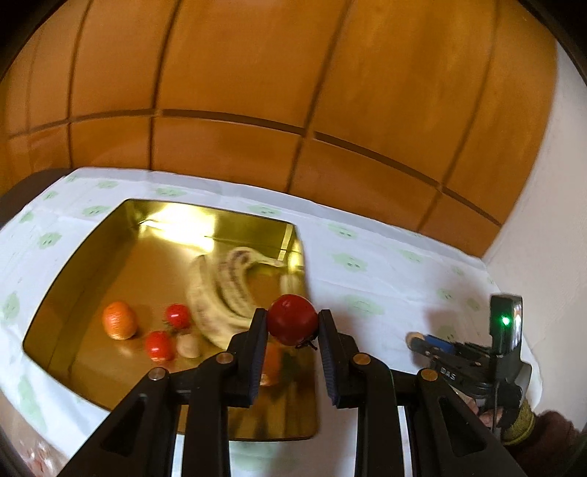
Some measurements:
Using depth, how far is the red tomato seen at (292,318) from the pale round fruit seen at (189,346)? Roughly is fine.
0.14 m

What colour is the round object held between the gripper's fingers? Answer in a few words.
Dark red

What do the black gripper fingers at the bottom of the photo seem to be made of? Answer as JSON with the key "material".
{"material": "plastic"}

Does the camera see the pale round fruit seen at (189,346) from a shorter distance than the red tomato seen at (292,318)?
no

Depth of the orange fruit seen at (119,319) from the viewer? Roughly is fine.
0.16 m

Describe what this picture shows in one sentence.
A black gripper holds a round object above an open box of fruit on a patterned surface, with a robotic hand off to the right.

